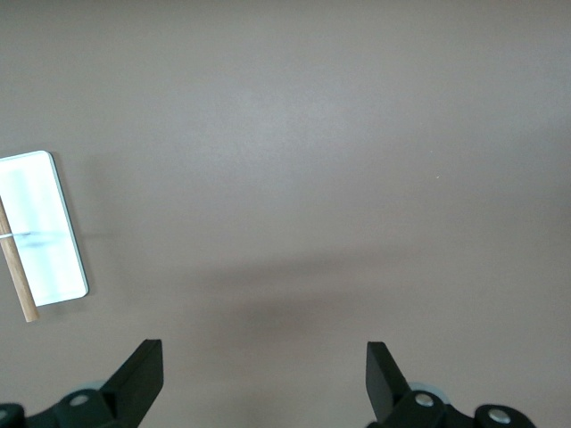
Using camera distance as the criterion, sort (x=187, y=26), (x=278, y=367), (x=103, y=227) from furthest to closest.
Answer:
1. (x=278, y=367)
2. (x=103, y=227)
3. (x=187, y=26)

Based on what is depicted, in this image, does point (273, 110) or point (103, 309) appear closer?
point (273, 110)

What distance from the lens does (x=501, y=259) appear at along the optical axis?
0.57m

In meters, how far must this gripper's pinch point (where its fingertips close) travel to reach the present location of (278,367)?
0.47

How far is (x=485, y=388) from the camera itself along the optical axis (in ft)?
1.98

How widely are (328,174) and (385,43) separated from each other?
0.21m

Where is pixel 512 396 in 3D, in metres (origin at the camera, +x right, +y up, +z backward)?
(0.398, -0.317, -0.608)

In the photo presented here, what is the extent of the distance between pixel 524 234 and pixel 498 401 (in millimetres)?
302

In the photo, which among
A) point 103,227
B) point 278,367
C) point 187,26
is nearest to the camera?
point 187,26

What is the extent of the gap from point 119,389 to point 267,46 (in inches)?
20.12

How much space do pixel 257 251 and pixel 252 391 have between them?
0.25 metres

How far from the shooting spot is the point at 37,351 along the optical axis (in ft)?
1.89

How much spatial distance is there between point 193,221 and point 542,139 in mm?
571

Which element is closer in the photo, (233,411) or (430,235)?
(430,235)

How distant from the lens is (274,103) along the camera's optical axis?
52.8 cm

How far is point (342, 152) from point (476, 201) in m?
0.23

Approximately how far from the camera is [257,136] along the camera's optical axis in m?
0.54

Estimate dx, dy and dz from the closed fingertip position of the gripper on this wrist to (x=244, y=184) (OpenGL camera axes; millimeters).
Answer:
(-58, 115, -381)

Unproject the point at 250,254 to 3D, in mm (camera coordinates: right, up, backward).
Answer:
(-62, -59, -561)

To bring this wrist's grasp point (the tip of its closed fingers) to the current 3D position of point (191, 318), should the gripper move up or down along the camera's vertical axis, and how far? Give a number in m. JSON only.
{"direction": "down", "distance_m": 0.106}

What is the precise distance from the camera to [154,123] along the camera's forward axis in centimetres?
52.9

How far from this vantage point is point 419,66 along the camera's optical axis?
0.53 meters

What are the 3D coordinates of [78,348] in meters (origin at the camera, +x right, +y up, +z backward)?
(-0.352, -0.220, -0.577)

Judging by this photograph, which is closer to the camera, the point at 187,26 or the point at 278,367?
the point at 187,26

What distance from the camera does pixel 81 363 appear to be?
581 mm

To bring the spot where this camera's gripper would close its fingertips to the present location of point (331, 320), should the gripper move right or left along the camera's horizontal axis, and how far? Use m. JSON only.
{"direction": "right", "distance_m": 0.083}

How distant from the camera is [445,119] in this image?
1.764ft
